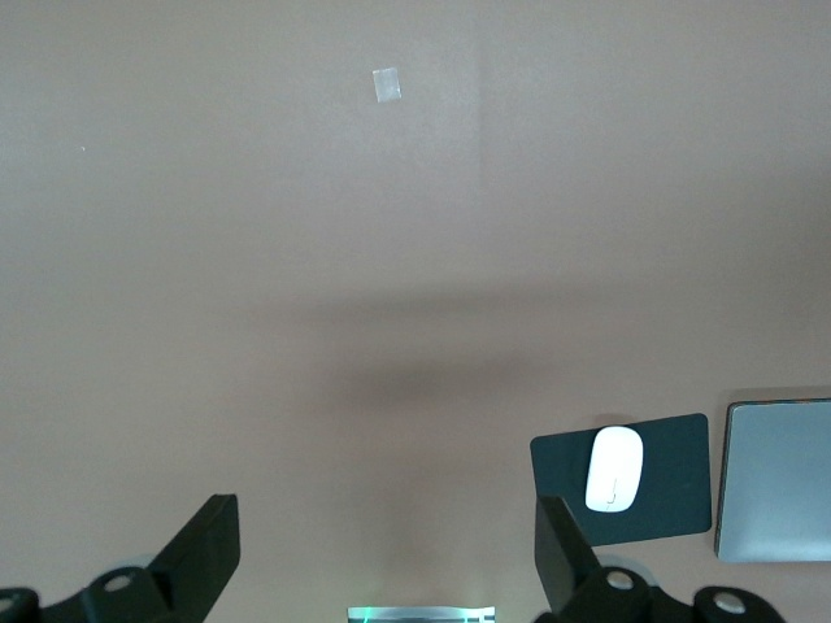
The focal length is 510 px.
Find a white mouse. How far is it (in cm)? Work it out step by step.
Position in the image: (613, 469)
Opposite edges: (590, 466), (640, 473)
Span in pixels = √((640 - 590)² + (473 - 466)²) = 50 px
True span ≈ 5.8 cm
Depth = focal length × true span / span in pixels = 510 × 5.8 / 50 = 59.2 cm
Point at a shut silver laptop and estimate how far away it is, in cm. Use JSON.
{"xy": [781, 482], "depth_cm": 58.8}
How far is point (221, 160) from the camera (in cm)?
52.6
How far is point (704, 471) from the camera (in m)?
0.595
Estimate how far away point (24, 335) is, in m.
0.587
